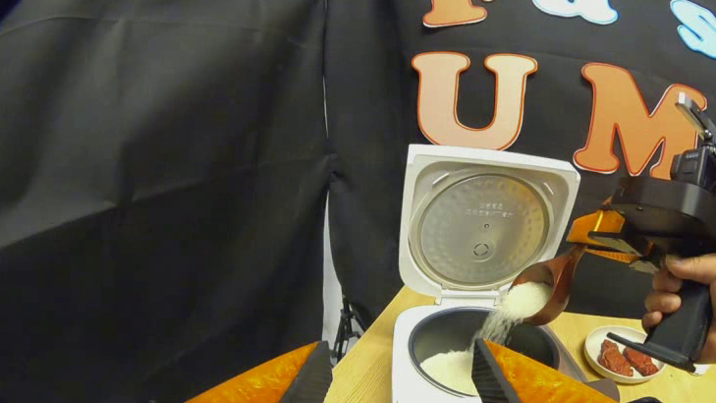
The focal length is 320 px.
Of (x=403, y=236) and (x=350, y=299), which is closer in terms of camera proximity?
(x=403, y=236)

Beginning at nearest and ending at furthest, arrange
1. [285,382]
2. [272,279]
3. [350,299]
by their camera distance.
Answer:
[285,382], [272,279], [350,299]

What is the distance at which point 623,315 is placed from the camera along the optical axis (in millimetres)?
567

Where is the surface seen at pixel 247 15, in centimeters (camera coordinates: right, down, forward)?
(-28.0, -50.5, 59.5)

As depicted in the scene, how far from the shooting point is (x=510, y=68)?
634 mm

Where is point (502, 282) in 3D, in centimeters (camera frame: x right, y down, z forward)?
(22.1, 14.1, 43.2)

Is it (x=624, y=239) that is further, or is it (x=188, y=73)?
(x=188, y=73)

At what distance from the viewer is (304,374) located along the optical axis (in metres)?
0.108

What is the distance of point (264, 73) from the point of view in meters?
0.689

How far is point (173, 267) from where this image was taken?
537mm

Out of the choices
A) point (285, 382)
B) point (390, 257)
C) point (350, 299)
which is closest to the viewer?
point (285, 382)

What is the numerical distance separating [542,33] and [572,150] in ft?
1.126

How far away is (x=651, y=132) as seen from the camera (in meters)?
0.464

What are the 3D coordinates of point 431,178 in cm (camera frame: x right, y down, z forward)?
(8.9, -3.2, 37.2)

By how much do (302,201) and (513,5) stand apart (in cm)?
84.6

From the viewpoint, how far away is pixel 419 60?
764 millimetres

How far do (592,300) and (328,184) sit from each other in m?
0.874

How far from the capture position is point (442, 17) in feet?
2.286

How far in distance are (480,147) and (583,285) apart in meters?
0.494

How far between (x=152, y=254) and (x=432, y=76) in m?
0.798

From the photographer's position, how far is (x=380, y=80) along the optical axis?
847 millimetres

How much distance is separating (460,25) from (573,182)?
1.996ft

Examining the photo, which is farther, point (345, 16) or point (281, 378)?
point (345, 16)
